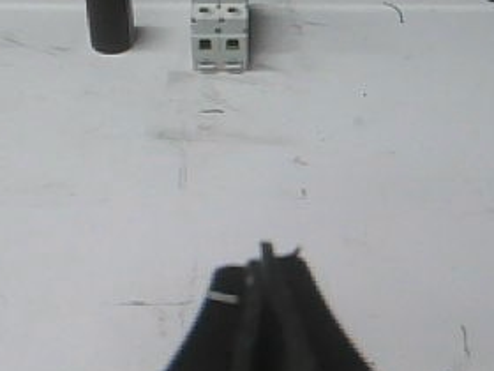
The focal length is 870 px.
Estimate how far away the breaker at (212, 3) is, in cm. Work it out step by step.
Actual size ≈ 3.5 cm
Opposite edges: (192, 4), (248, 3)
Size in the image = sqrt((248 - 192)^2 + (4 - 3)^2) = 56 px
Distance = focal length * actual size / size in the image = 870 * 3.5 / 56 = 54.4 cm
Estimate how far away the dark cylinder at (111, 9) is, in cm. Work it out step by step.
Actual size ≈ 2.8 cm
Opposite edges: (88, 12), (131, 7)
Size in the image = sqrt((131 - 88)^2 + (12 - 7)^2) = 43 px
Distance = focal length * actual size / size in the image = 870 * 2.8 / 43 = 56.7 cm
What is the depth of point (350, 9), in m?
0.61
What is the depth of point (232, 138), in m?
0.51
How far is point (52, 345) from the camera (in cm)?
39.5
